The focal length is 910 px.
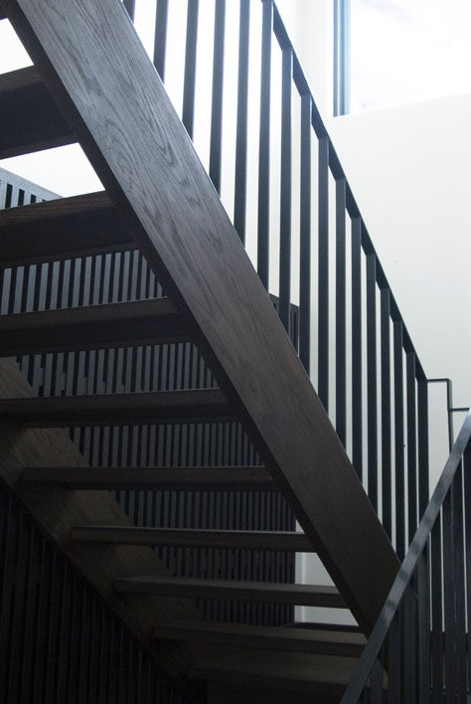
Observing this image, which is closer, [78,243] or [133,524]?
[78,243]

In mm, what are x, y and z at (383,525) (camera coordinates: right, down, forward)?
(504, 589, 3137)

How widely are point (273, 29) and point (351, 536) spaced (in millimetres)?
1579

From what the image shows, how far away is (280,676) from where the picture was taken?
11.7 ft

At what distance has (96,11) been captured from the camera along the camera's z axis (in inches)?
72.9

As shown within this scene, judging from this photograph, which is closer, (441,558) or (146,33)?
(441,558)

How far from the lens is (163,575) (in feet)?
12.1

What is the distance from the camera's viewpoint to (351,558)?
279 cm

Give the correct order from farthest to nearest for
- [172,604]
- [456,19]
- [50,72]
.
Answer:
[456,19] > [172,604] > [50,72]

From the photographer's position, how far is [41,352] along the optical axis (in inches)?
108

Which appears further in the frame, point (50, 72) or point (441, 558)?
point (441, 558)

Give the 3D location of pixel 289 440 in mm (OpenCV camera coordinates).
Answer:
(147, 236, 2482)

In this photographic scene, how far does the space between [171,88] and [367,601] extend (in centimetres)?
317

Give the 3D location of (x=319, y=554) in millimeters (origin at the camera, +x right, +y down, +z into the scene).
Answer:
(251, 599, 2748)

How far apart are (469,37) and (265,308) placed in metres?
3.72

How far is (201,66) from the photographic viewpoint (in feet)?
16.0

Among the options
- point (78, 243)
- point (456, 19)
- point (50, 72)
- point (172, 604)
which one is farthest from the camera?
point (456, 19)

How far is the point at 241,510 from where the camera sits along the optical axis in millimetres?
4382

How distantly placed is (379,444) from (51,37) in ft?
11.3

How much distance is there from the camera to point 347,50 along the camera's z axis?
19.0 ft

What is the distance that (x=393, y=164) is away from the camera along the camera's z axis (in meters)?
5.30

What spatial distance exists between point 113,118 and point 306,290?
1.02 m

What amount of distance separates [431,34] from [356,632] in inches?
139
